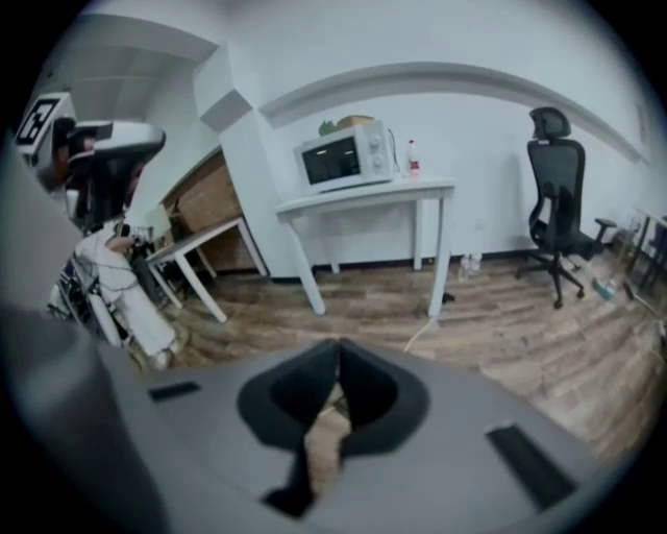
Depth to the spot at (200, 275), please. About 222.7 cm
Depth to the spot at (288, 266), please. About 139.4 cm
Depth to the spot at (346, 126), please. About 52.5 cm
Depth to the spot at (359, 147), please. About 54.0 cm
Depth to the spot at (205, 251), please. About 189.7 cm
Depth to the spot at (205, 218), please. About 158.1 cm
